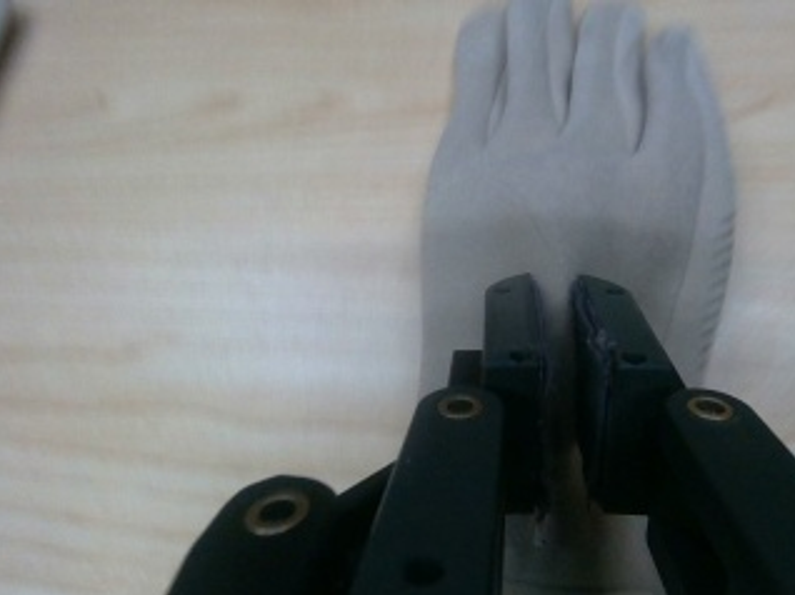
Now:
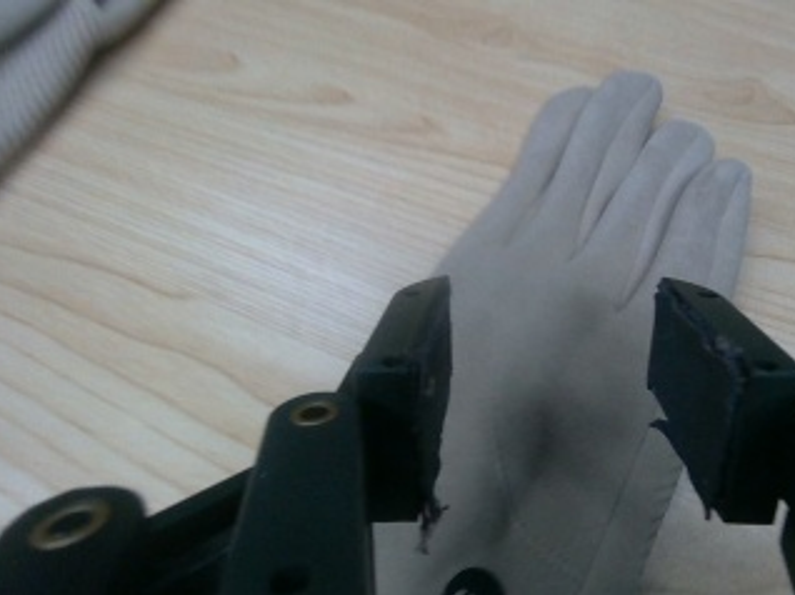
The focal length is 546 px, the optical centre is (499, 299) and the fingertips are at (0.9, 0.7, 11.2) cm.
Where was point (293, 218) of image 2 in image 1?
[224, 236]
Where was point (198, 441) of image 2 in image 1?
[204, 486]
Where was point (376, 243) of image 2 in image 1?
[320, 230]
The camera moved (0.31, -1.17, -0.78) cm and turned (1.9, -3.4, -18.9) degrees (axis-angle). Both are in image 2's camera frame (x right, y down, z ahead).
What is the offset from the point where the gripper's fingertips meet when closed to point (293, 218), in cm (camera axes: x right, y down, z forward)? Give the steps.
In image 1: (224, 236)
Lens distortion: small
Corrected for the turn = (224, 236) rotated by (-1.9, 3.4, 18.9) degrees = (295, 178)
Shift in y = 178 - 218 = -40 px
Pixels from centre = 178 - 299 = -121 px
Depth = (focal length × move down - pixels from centre × move ahead) / shift = (546 × (-1.17) - (-121) × (-0.78)) / (-40) = (-638.82 - 94.38) / (-40) = -733.2 / (-40) = 18.3 cm
Right of the camera = (x - centre x) × depth / focal length = (293 - 499) × 18.3 / 546 = -6.9 cm
Down from the camera = (y - centre y) × depth / focal length = (218 - 299) × 18.3 / 546 = -2.7 cm
From the fingertips = (right, down, depth) - fingertips = (-6.9, -2.7, 18.3) - (0.9, 0.7, 11.2) = (-7.8, -3.4, 7.1) cm
Between the fingers? no
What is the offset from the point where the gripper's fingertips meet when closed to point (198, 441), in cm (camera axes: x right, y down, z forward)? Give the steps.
In image 1: (204, 486)
Lens distortion: small
Corrected for the turn = (204, 486) rotated by (-1.9, 3.4, 18.9) degrees = (196, 401)
Shift in y = 401 - 441 = -40 px
Pixels from centre = 401 - 299 = 102 px
Depth = (focal length × move down - pixels from centre × move ahead) / shift = (546 × (-1.17) - 102 × (-0.78)) / (-40) = (-638.82 - (-79.56)) / (-40) = -559.26 / (-40) = 14.0 cm
Right of the camera = (x - centre x) × depth / focal length = (198 - 499) × 14.0 / 546 = -7.7 cm
Down from the camera = (y - centre y) × depth / focal length = (441 - 299) × 14.0 / 546 = 3.6 cm
From the fingertips = (right, down, depth) - fingertips = (-7.7, 3.6, 14.0) - (0.9, 0.7, 11.2) = (-8.6, 2.9, 2.8) cm
Between the fingers? no
